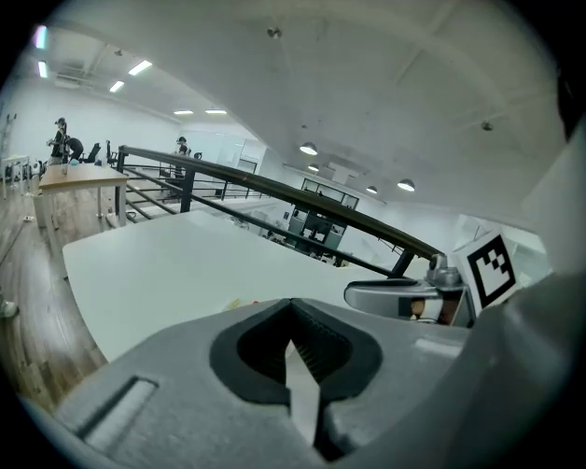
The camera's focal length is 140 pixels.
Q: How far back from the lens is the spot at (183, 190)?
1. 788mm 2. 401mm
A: 1.
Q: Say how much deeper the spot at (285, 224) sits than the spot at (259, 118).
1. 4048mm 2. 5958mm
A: 2.
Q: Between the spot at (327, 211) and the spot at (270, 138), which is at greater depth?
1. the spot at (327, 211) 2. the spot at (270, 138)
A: 2.
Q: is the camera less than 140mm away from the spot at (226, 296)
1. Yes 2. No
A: 2.
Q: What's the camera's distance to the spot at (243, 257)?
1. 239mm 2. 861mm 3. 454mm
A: 3.
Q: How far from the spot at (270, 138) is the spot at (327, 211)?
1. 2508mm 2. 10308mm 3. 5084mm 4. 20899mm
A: 3.
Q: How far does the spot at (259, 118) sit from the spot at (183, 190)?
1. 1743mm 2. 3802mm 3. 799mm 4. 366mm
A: 2.
